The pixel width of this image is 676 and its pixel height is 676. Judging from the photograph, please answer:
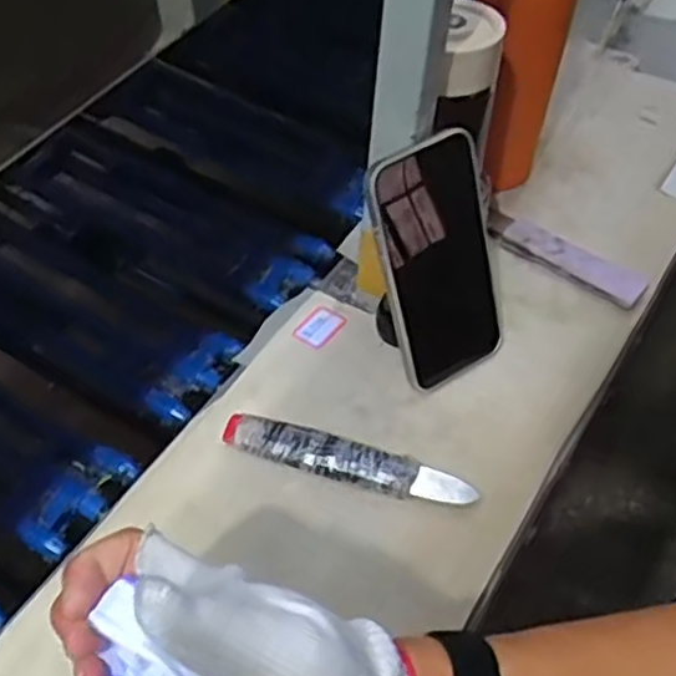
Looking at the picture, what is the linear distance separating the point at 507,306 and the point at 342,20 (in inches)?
17.83

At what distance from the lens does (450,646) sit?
13.74 inches

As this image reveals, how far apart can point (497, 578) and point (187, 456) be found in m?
0.212

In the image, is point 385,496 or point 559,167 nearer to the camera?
point 385,496

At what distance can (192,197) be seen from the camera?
80.2 centimetres

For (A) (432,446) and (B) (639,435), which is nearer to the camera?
(A) (432,446)

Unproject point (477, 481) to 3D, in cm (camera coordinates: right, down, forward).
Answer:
(8.8, 9.2, 51.8)

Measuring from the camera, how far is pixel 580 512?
1.363 metres

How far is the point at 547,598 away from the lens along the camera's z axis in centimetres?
123.7

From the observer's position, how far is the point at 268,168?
0.821 meters

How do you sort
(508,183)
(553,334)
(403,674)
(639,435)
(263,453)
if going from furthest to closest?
(639,435), (508,183), (553,334), (263,453), (403,674)

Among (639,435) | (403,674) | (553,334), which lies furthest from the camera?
(639,435)

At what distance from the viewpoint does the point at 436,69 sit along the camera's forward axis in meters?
0.515

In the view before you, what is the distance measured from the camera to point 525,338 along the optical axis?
0.611 metres

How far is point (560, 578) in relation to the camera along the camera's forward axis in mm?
1249

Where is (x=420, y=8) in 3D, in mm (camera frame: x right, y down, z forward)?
(43, -175, 459)

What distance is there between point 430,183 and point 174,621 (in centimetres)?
34.6

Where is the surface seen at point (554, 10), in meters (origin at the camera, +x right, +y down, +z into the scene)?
(0.152, -0.228, 0.608)

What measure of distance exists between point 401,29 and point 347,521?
0.287 metres

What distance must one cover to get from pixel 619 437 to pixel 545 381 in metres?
1.076

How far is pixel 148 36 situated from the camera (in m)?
0.569

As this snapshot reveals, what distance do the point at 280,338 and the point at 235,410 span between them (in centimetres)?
7.8

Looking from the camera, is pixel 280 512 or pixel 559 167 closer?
pixel 280 512
